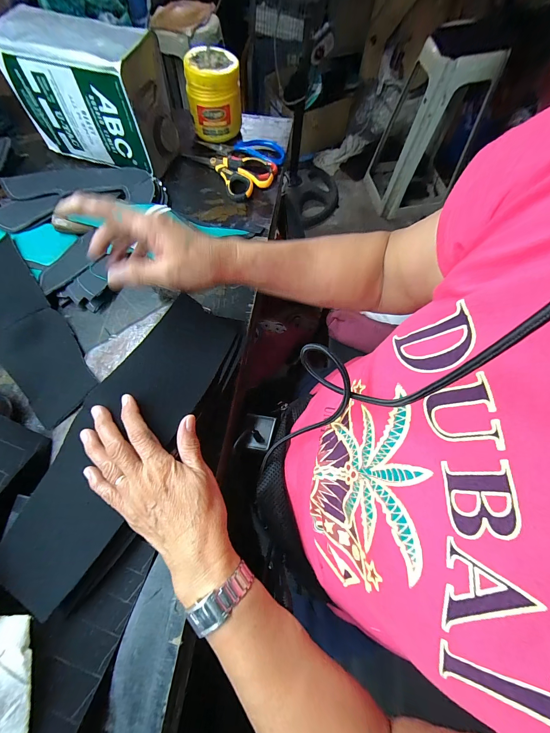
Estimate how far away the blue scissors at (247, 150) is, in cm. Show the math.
Edge pixels: (197, 140), (286, 156)
Actual span across the view ≈ 17.3 cm
Span in the image = sqrt((286 - 197)^2 + (156 - 140)^2) = 90 px
Focal length ≈ 290 px
Depth = focal length * actual span / span in the image = 290 * 17.3 / 90 = 55.7 cm
